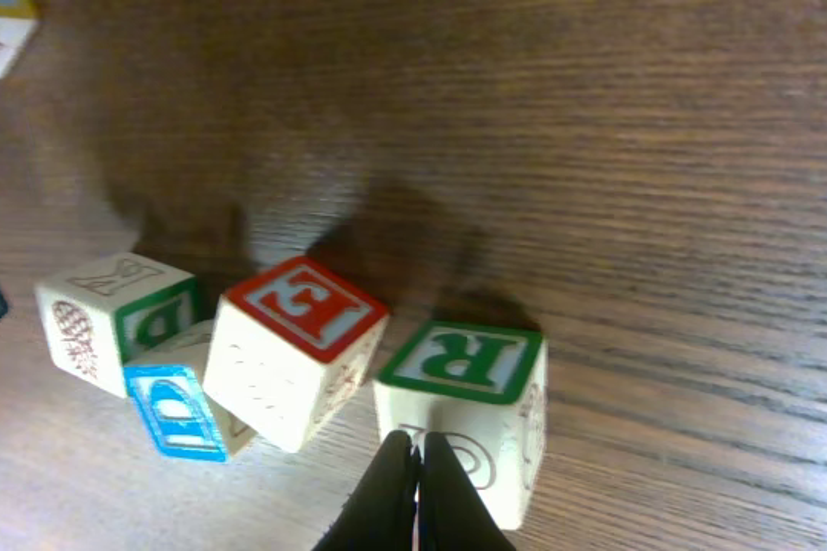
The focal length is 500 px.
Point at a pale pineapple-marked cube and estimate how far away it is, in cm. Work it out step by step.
Position in the image: (120, 303)
Edge pixels: (50, 346), (198, 302)
Apparent size = √((198 − 50)² + (346 − 302)²) = 154 px
Physical size ≈ 4.4 cm
Depth = focal length × physical size ÷ apparent size = 500 × 4.4 ÷ 154 = 14.3 cm
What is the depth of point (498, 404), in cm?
8.9
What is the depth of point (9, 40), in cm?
14.3
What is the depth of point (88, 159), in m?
0.156
